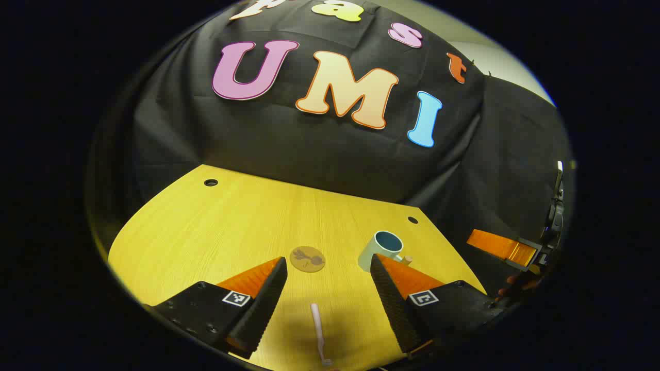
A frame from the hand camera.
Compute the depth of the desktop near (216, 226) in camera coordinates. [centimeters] Somewhere near 35.1 cm.
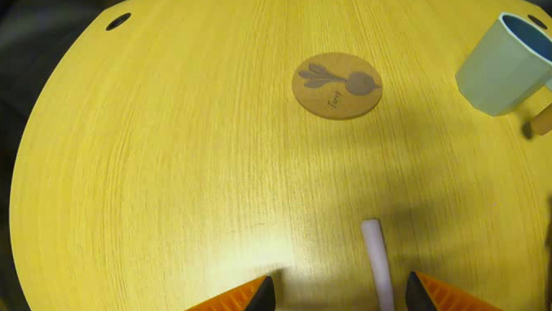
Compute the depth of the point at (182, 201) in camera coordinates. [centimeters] Somewhere near 19.5 cm.
